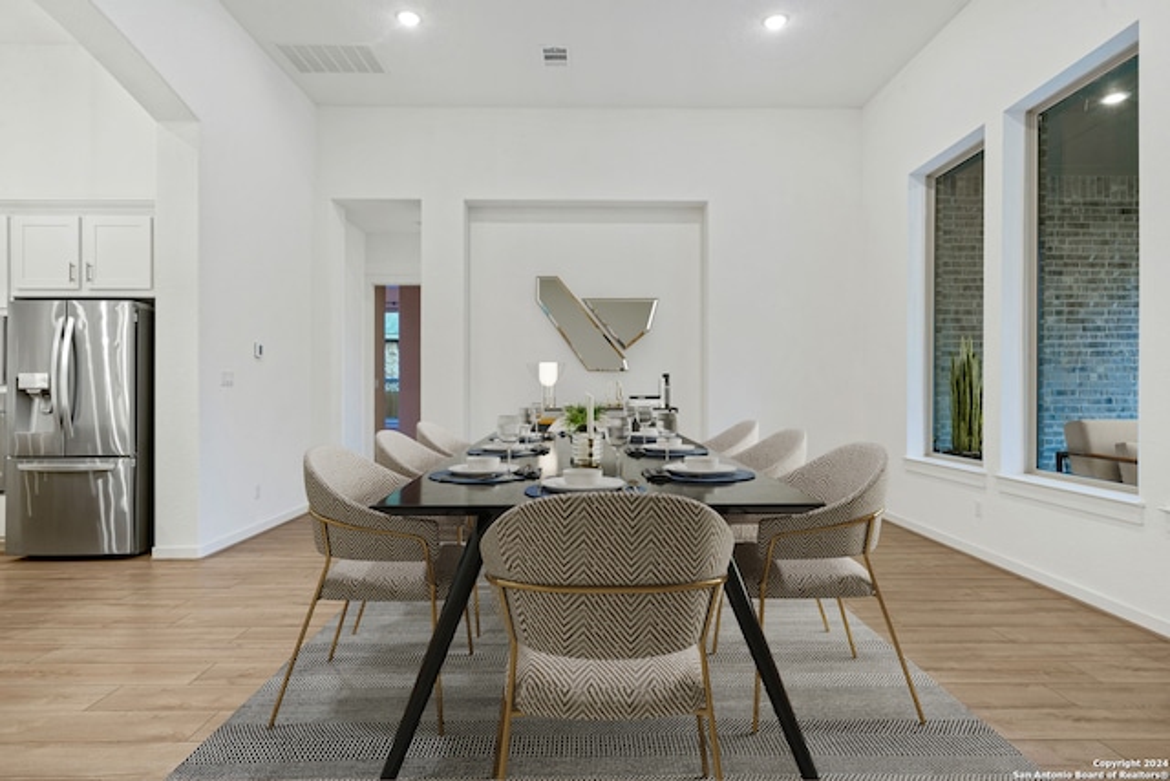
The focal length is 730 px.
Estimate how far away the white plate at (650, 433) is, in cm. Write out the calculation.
Endpoints: (630, 434), (676, 434)
True size: about 20.5 cm
Apparent size = 676 - 630 = 46 px
Distance = focal length * true size / apparent size = 730 * 20.5 / 46 = 325.3 cm
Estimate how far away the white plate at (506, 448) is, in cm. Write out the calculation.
Endpoints: (481, 449), (532, 450)
True size: about 20.3 cm
Apparent size = sqrt((532 - 481)^2 + (450 - 449)^2) = 51 px
Distance = focal length * true size / apparent size = 730 * 20.3 / 51 = 290.6 cm
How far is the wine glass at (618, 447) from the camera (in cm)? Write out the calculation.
Endpoints: (616, 412), (618, 478)
True size: about 25.0 cm
Apparent size = sqrt((618 - 616)^2 + (478 - 412)^2) = 66 px
Distance = focal length * true size / apparent size = 730 * 25.0 / 66 = 276.5 cm
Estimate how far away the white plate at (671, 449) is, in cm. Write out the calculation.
Endpoints: (640, 448), (704, 449)
True size: about 24.9 cm
Apparent size = sqrt((704 - 640)^2 + (449 - 448)^2) = 64 px
Distance = focal length * true size / apparent size = 730 * 24.9 / 64 = 284.0 cm
